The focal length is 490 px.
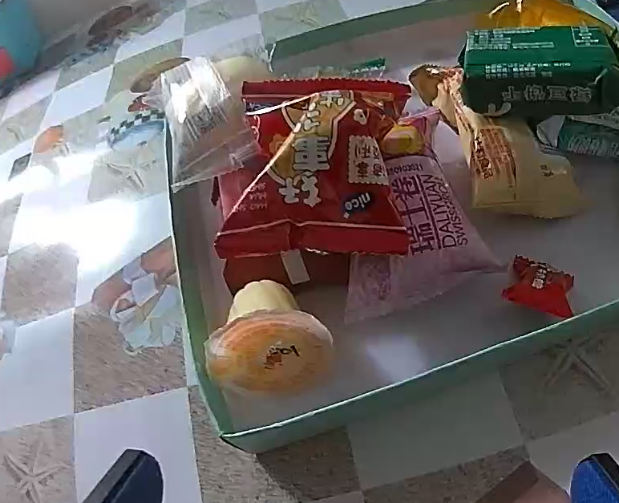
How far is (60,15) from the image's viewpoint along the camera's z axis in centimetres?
47.3

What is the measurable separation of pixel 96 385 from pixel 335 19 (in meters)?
0.301

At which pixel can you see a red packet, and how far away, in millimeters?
[321, 168], 179 millimeters

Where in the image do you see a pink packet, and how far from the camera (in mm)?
[427, 233], 186 mm

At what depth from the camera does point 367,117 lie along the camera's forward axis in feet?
0.582

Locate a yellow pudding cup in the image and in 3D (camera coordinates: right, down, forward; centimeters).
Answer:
(268,347), at (-1.5, 3.5, 17.7)

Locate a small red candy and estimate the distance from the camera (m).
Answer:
(539,285), 0.178 m

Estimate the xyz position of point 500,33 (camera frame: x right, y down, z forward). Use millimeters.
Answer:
(86, -105, 204)

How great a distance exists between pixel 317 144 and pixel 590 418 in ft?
0.496

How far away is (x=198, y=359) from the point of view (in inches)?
7.26

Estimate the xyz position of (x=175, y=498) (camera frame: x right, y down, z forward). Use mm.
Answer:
(-59, 102, 184)

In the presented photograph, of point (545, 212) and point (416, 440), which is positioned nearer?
point (416, 440)

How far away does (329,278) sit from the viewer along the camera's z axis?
0.698 feet

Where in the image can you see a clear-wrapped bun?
(201,113)

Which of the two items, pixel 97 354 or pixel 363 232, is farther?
pixel 97 354

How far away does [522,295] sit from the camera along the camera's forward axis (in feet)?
0.575

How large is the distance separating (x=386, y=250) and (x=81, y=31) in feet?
1.549

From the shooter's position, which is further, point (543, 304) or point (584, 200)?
point (584, 200)

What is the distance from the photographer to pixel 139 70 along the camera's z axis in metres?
0.376

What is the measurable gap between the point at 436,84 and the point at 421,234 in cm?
10.1

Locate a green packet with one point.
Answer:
[541,68]

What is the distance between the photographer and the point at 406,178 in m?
0.198

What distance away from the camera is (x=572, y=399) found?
172mm
